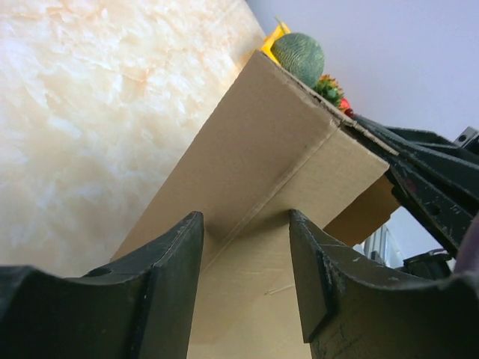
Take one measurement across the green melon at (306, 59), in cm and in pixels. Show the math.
Real span ≈ 10.4 cm
Endpoints: (279, 39), (322, 71)
Span in pixels = sqrt((322 - 279)^2 + (71 - 39)^2) = 54 px
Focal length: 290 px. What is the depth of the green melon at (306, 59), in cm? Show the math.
Distance from the camera = focal length * real span / span in pixels = 290 * 10.4 / 54 = 55.9 cm
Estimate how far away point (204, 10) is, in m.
0.54
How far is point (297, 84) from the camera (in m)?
0.13
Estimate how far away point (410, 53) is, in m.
0.71
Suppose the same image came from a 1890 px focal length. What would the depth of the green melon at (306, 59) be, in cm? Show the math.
Distance from the camera = focal length * real span / span in pixels = 1890 * 10.4 / 54 = 364.0 cm
